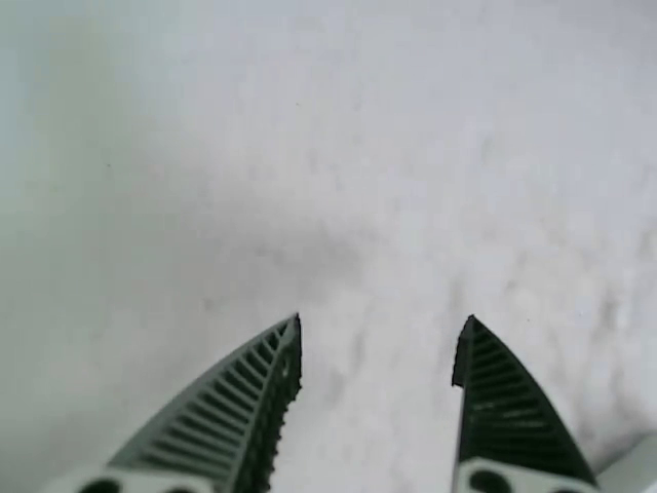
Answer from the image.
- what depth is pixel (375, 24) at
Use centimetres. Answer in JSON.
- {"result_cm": 16.4}
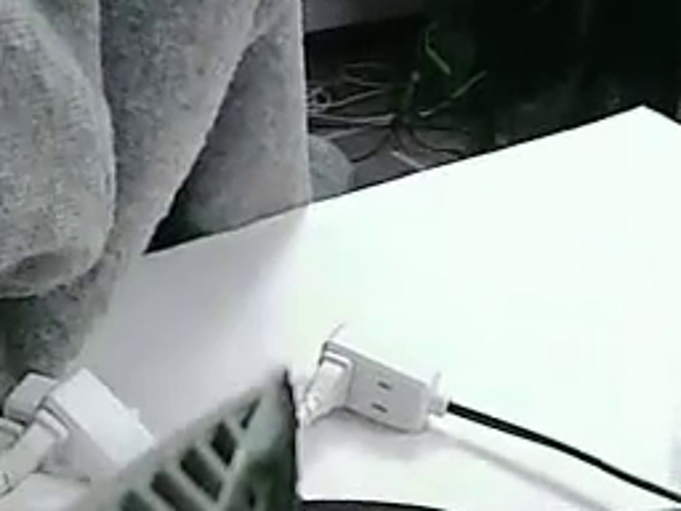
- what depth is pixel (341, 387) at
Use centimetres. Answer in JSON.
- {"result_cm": 47.2}
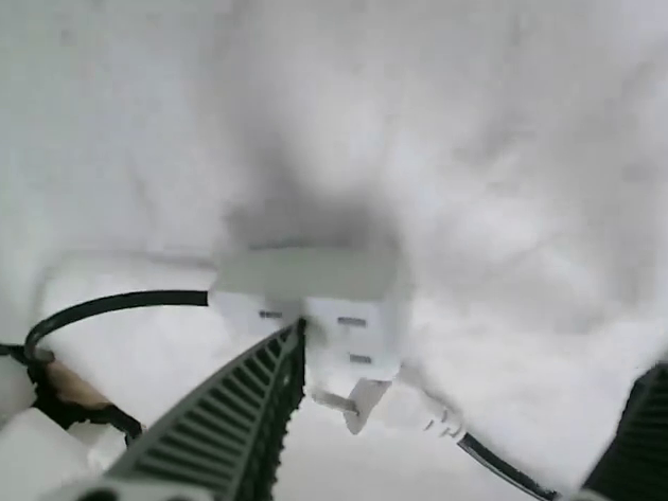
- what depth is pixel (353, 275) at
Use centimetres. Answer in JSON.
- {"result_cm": 12.7}
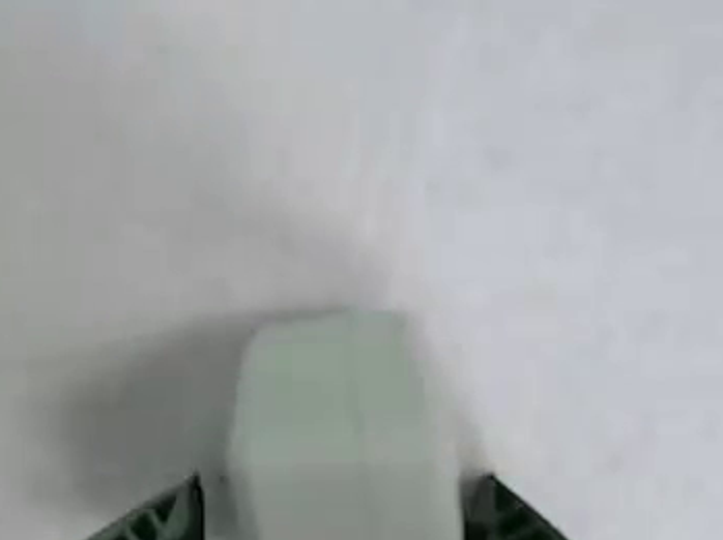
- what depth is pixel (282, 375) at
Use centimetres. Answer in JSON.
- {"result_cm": 11.0}
